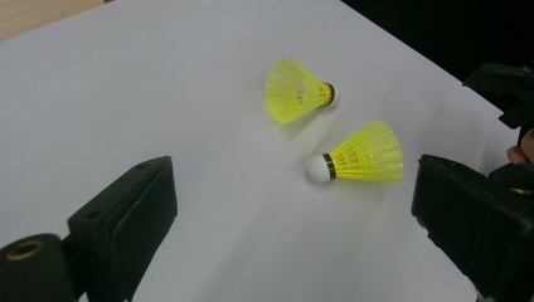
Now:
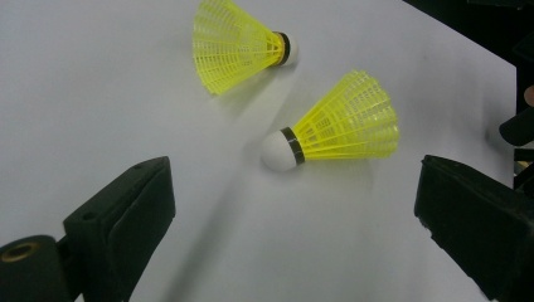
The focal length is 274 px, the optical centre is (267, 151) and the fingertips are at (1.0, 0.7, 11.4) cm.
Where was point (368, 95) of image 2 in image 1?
[385, 139]
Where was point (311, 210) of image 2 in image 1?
[336, 213]
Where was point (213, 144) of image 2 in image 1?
[273, 157]
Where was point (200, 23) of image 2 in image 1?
[274, 72]
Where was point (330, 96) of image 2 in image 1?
[359, 136]
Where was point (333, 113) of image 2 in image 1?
[359, 148]
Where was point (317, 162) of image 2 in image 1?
[344, 179]
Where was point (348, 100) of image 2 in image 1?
[371, 140]
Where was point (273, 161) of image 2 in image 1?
[314, 174]
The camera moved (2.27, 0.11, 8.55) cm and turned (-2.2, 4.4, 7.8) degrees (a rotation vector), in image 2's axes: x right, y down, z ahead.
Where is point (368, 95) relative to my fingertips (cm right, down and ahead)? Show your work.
Same point in image 1: (385, 139)
Lens distortion: small
Without the rotation = (385, 139) rotated by (2.2, -4.4, -7.8) degrees = (358, 115)
Disparity in y = 115 - 95 = 20 px
Pixels from centre = 115 - 151 = -36 px
Depth = (focal length × move down - pixels from centre × move ahead) / disparity = (274 × 0.11 - (-36) × 8.55) / 20 = (30.14 - (-307.8)) / 20 = 337.94 / 20 = 16.9 cm
Right of the camera = (x - centre x) × depth / focal length = (368 - 267) × 16.9 / 274 = 6.2 cm
Down from the camera = (y - centre y) × depth / focal length = (95 - 151) × 16.9 / 274 = -3.5 cm
From the fingertips = (right, down, depth) - fingertips = (6.2, -3.5, 16.9) - (1.0, 0.7, 11.4) = (5.2, -4.2, 5.5) cm
Between the fingers? no
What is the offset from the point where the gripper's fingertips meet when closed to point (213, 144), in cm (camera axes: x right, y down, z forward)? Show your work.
Same point in image 1: (273, 157)
Lens distortion: small
Without the rotation = (273, 157) rotated by (2.2, -4.4, -7.8) degrees = (252, 147)
Disparity in x = 252 - 213 = 39 px
Pixels from centre = 252 - 267 = -15 px
Depth = (focal length × move right - pixels from centre × move ahead) / disparity = (274 × 2.27 - (-15) × 8.55) / 39 = (621.98 - (-128.25)) / 39 = 750.23 / 39 = 19.2 cm
Right of the camera = (x - centre x) × depth / focal length = (213 - 267) × 19.2 / 274 = -3.8 cm
Down from the camera = (y - centre y) × depth / focal length = (144 - 151) × 19.2 / 274 = -0.5 cm
From the fingertips = (right, down, depth) - fingertips = (-3.8, -0.5, 19.2) - (1.0, 0.7, 11.4) = (-4.8, -1.2, 7.8) cm
Between the fingers? no
